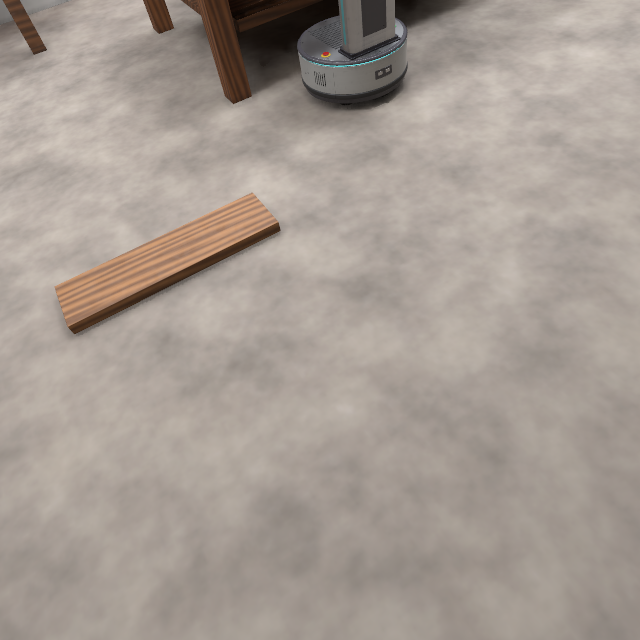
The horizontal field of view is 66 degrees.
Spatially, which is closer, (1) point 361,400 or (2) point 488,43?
(1) point 361,400

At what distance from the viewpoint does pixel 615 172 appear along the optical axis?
6.571 ft

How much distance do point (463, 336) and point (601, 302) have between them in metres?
0.474

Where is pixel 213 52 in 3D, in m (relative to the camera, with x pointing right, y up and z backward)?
(-0.565, 1.419, -2.607)

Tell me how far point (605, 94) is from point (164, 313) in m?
2.265

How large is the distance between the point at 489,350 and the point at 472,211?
2.200 ft

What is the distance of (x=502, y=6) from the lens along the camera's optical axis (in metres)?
3.049

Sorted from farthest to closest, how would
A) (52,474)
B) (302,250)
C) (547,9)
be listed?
(547,9) → (302,250) → (52,474)

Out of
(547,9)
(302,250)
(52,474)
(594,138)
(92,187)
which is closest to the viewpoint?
(52,474)

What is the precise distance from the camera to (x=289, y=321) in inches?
69.21

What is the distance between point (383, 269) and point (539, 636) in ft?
3.927

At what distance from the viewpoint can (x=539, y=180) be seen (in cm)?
203.5

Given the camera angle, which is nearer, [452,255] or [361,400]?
[361,400]

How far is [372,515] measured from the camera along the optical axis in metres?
1.317

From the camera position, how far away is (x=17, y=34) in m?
3.882

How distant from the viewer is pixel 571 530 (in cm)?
123.1

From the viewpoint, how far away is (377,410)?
4.925 ft

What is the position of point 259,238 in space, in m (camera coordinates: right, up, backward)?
(-0.249, 0.336, -2.024)

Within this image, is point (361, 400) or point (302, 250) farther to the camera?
point (302, 250)

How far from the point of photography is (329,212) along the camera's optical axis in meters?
2.088

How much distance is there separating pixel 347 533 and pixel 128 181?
6.466ft

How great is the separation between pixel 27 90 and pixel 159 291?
7.543ft

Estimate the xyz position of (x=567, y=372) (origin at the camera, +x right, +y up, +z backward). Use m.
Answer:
(0.753, -0.160, -1.494)
